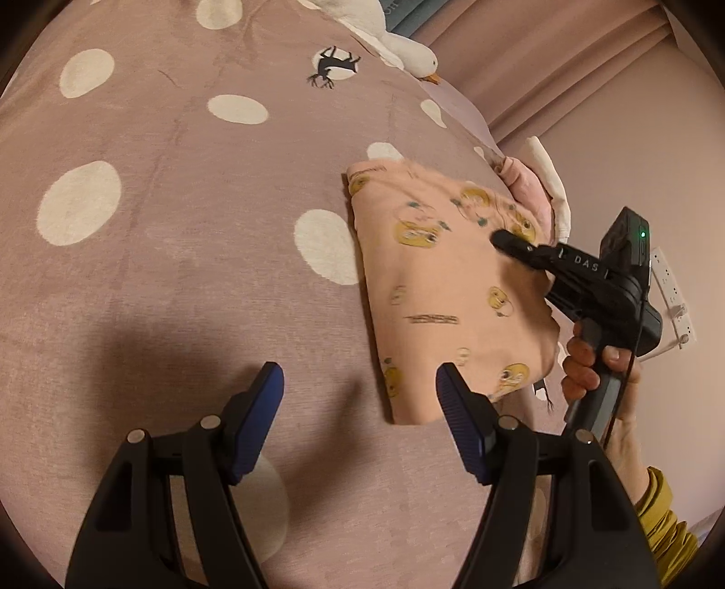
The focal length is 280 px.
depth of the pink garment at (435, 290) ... 175 mm
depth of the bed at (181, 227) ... 133 mm
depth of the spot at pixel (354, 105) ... 311 mm
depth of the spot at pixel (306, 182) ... 216 mm
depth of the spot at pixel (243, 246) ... 153 mm
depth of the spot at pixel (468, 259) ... 198 mm
